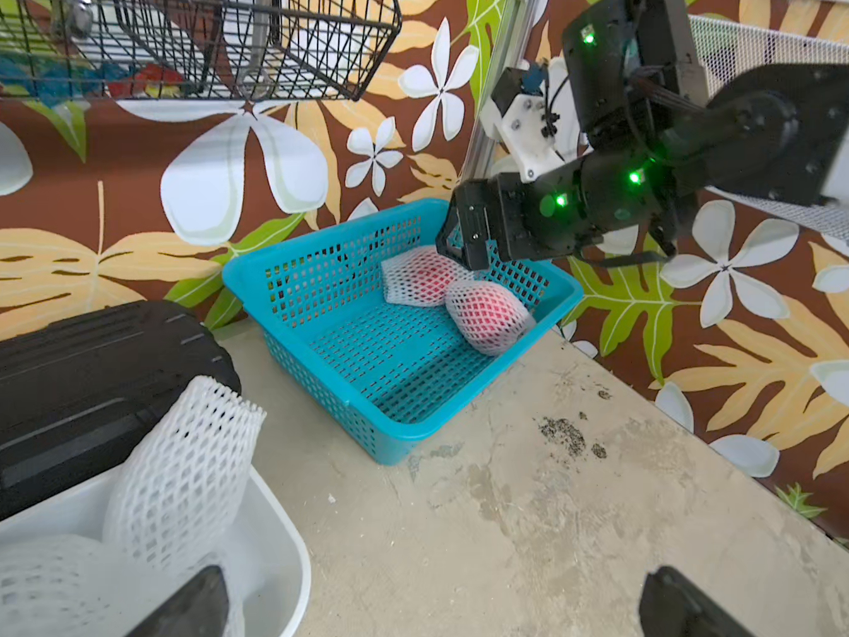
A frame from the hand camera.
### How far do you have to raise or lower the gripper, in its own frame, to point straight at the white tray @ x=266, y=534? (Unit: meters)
0.164 meters down.

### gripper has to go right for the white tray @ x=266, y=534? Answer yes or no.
No.

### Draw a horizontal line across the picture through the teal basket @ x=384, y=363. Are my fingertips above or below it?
Below.

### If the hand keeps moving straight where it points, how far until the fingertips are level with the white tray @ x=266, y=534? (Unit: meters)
0.160 meters.

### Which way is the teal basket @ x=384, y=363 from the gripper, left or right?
Left.

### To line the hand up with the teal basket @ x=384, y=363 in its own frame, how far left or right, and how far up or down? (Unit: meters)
0.064 meters to the left, 0.155 meters down.

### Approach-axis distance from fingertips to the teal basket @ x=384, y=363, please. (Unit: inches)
15.4 inches.

